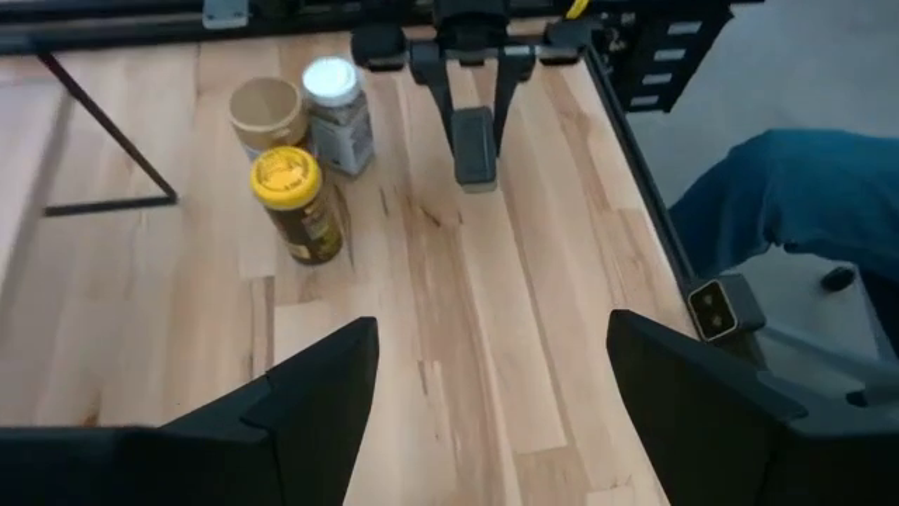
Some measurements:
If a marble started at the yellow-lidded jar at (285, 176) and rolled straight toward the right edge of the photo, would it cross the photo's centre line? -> Yes.
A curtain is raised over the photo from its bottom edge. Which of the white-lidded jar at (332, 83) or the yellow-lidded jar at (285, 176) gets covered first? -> The yellow-lidded jar.
